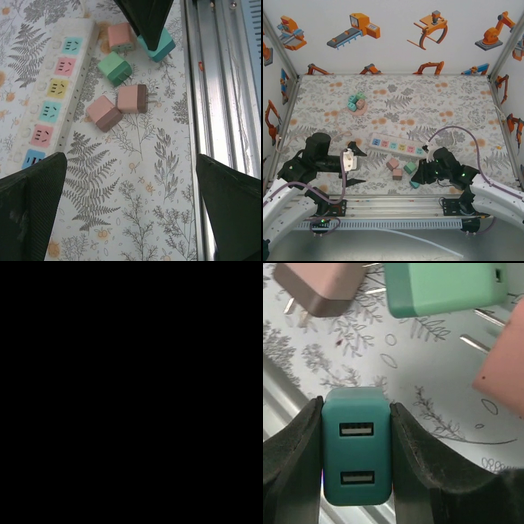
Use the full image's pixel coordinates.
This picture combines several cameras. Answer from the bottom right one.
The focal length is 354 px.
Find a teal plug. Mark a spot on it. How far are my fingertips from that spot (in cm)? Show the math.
Where the fingertips would meet: pixel (358, 409), depth ≈ 14.9 cm
Teal plug: pixel (356, 451), depth ≈ 12.8 cm
Forward = object depth − fingertip depth = 12.8 − 14.9 = -2.1 cm
Right of the fingertips ≈ 0.0 cm
Down from the fingertips ≈ 1.3 cm
Total distance = √(forward² + right² + down²) = √((-2.1)² + 0.0² + 1.3²) = 2.5 cm
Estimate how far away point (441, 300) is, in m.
0.138
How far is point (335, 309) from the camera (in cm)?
18.7
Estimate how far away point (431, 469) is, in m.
0.078
